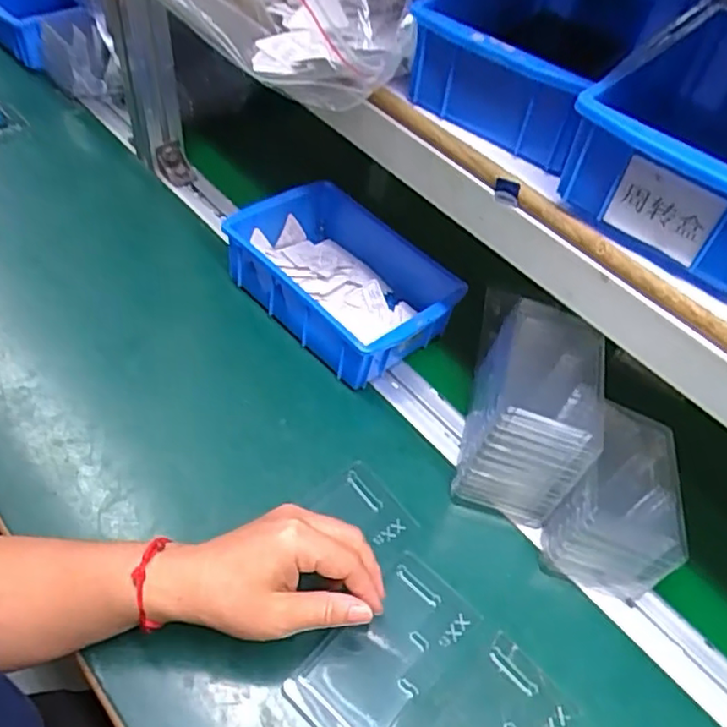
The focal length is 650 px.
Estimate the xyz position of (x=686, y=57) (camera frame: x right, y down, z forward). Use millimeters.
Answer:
(214, -203, 432)

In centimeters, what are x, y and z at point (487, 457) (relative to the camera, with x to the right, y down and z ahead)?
(8.9, 6.8, 46.9)

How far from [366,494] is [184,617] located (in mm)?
174

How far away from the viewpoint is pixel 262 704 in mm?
415

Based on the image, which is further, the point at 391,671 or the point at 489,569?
the point at 489,569

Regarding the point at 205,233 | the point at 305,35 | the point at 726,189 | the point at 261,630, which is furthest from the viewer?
the point at 205,233

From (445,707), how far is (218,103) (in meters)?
0.65

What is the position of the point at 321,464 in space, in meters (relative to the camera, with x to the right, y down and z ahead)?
(-0.034, 0.081, 0.523)

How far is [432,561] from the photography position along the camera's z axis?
1.577ft

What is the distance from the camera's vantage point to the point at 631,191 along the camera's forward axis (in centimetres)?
34.8

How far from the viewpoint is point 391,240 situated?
64.3cm

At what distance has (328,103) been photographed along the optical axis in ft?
1.48

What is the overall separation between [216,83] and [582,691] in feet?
2.17

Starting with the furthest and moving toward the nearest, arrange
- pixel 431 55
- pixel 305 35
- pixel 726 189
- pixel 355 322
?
pixel 355 322, pixel 305 35, pixel 431 55, pixel 726 189

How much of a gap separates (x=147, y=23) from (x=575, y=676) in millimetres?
664

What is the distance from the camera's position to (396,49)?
417 mm

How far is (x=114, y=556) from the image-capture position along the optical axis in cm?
40.1

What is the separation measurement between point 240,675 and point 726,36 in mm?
523

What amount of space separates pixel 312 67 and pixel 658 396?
444 millimetres

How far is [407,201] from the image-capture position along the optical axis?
0.76m

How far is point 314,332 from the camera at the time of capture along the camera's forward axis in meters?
0.57

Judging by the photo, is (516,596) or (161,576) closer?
(161,576)

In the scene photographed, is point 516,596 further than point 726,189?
Yes
